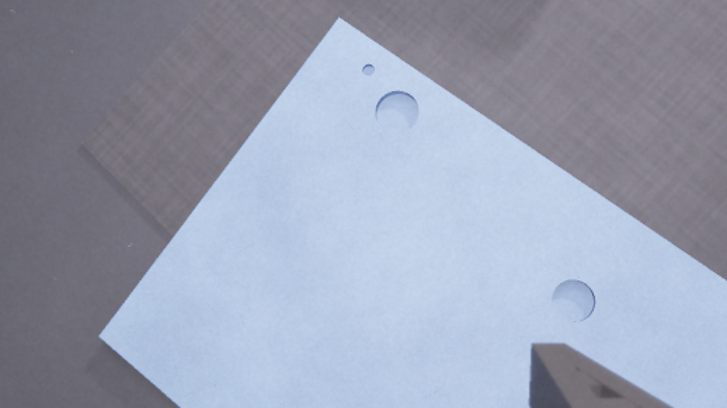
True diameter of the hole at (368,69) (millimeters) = 5
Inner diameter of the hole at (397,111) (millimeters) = 18
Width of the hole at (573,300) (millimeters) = 16
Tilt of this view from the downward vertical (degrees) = 11
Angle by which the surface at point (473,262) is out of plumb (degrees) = 90
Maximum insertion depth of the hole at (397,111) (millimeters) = 5
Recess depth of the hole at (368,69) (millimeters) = 3
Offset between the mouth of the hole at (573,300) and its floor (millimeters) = 5
